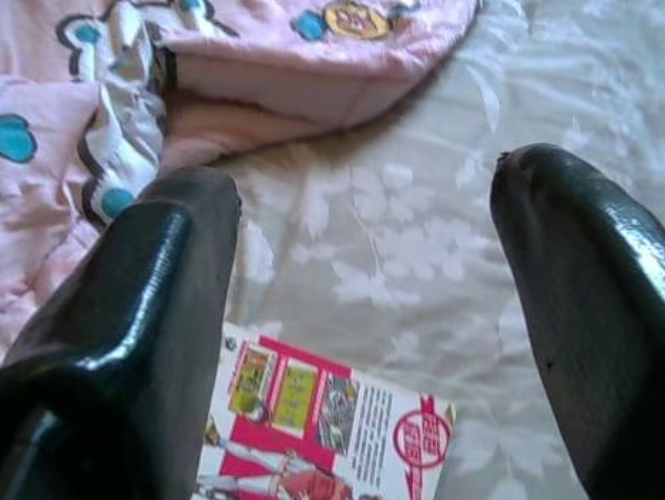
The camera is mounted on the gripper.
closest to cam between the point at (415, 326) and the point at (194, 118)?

the point at (415, 326)

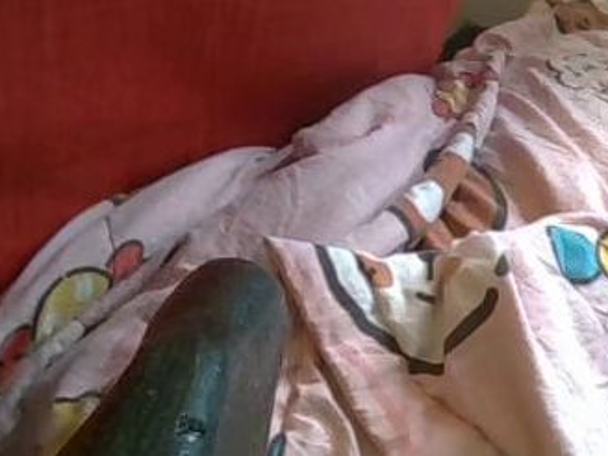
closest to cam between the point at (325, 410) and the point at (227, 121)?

the point at (325, 410)

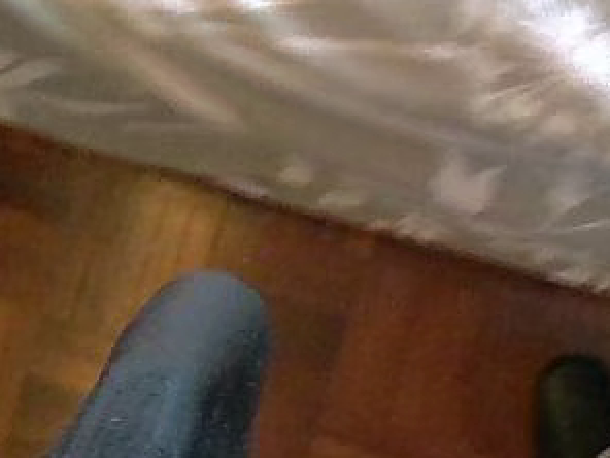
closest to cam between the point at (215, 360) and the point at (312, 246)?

the point at (215, 360)

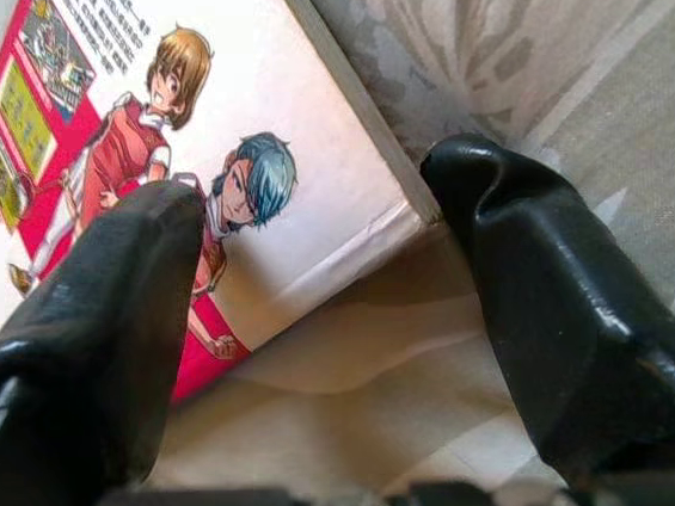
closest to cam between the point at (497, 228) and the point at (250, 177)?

the point at (497, 228)

